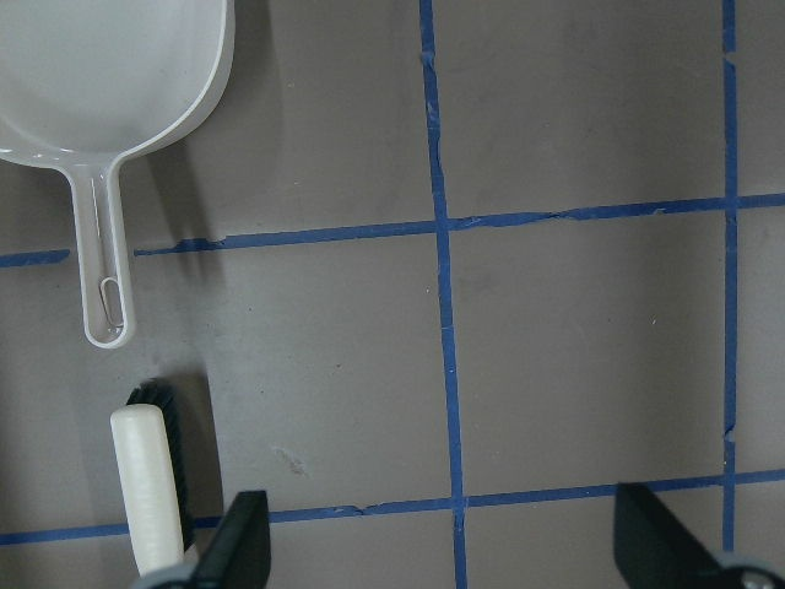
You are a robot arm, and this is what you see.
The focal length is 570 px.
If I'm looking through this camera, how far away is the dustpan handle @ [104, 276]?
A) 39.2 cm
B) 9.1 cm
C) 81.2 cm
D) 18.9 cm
A
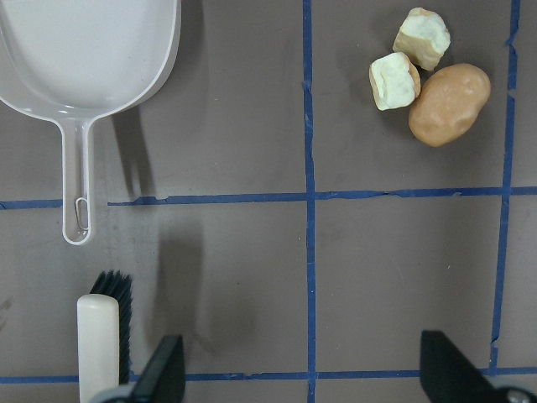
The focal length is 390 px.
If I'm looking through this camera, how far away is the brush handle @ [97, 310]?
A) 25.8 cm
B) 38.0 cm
B
